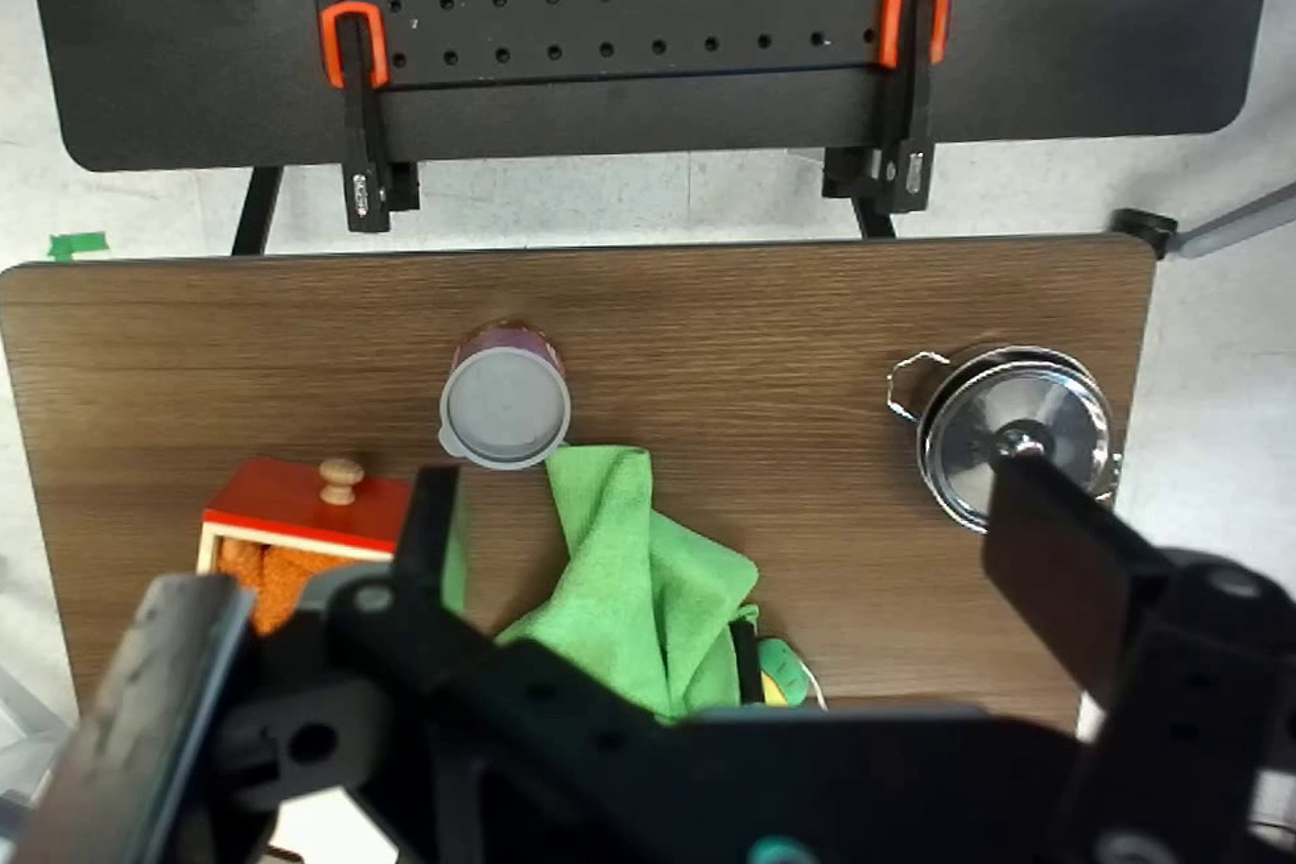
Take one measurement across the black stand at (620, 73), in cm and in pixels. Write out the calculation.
Real size ≈ 62.0 cm
Opposite edges: (50, 73), (1249, 73)
Size in pixels = 1249 − 50 = 1199 px
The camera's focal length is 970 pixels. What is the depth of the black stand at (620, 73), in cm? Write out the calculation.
Depth = focal length × real size ÷ size in pixels = 970 × 62.0 ÷ 1199 = 50.2 cm
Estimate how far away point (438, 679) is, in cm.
9.7
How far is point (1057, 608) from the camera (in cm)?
14.4
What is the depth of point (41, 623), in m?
1.392
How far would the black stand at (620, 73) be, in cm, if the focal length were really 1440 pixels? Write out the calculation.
Depth = focal length × real size ÷ size in pixels = 1440 × 62.0 ÷ 1199 = 74.5 cm
